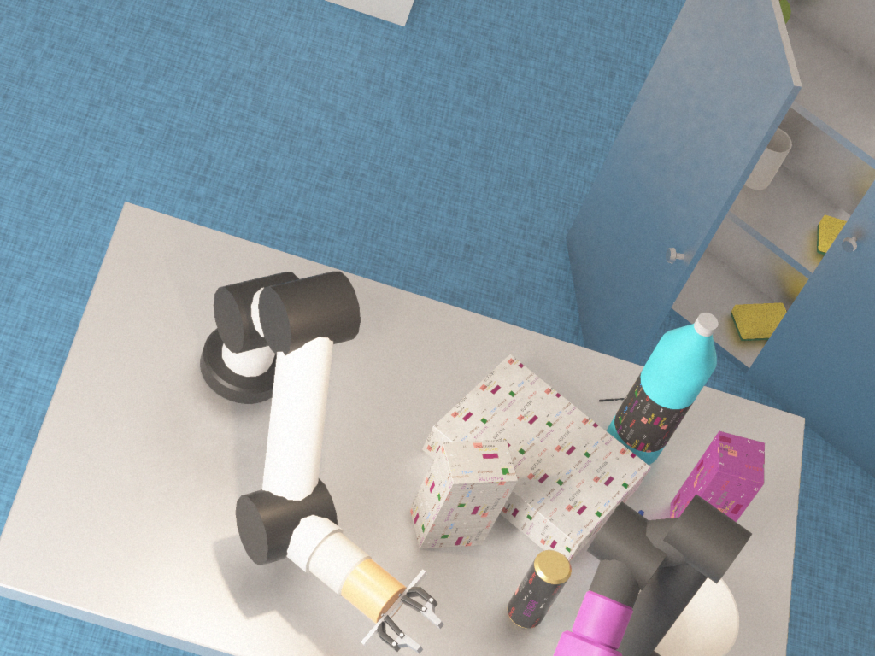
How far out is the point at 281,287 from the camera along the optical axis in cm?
280.4

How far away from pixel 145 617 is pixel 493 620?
0.49 metres

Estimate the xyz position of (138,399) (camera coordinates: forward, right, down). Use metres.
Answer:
(3.007, -0.424, 0.101)

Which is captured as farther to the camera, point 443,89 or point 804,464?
point 443,89

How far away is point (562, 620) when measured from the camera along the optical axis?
297.9 centimetres

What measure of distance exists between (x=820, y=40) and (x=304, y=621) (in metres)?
1.63

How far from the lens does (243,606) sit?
9.365 feet

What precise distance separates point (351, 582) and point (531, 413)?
47.2cm

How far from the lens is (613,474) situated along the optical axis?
3.08m

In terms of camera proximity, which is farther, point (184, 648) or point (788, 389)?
point (788, 389)

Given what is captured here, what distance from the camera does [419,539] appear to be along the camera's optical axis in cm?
298.2

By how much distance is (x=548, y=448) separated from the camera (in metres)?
3.07

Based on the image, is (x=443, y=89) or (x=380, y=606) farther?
(x=443, y=89)

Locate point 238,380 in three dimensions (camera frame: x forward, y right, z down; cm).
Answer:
(303.0, -28.4, 7.5)

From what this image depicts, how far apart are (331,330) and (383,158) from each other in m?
1.52

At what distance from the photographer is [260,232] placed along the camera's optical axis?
4.09 m

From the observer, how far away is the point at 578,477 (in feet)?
10.03
